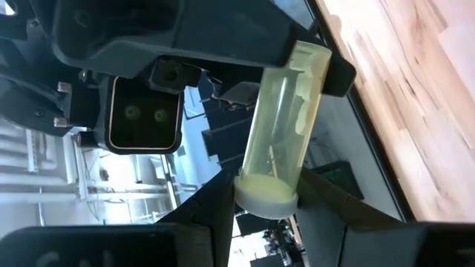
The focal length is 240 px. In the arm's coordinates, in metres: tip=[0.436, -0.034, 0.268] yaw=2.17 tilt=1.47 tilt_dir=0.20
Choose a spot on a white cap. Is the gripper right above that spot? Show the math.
White cap: at (266, 197)
Going straight down, the gripper lands: right of the image
Offset right in the image ≈ 0.004 m
Offset up in the image ≈ 0.023 m
Image right, in the arm's axes = (cos(yaw), sin(yaw)) = (cos(2.17), sin(2.17)) = (-0.564, 0.826)
Image up, in the arm's axes = (-sin(yaw), cos(yaw)) = (-0.826, -0.564)
Move = offset right × image right + offset up × image up = 0.004 × (-0.564, 0.826) + 0.023 × (-0.826, -0.564) = (-0.021, -0.010) m
New position = tip + move = (0.436, -0.034) + (-0.021, -0.010) = (0.415, -0.044) m
Distance to move = √((-0.021)² + (-0.010)²) = 0.023 m
Lined up (within 0.02 m)? 0.023 ≥ 0.02, so no
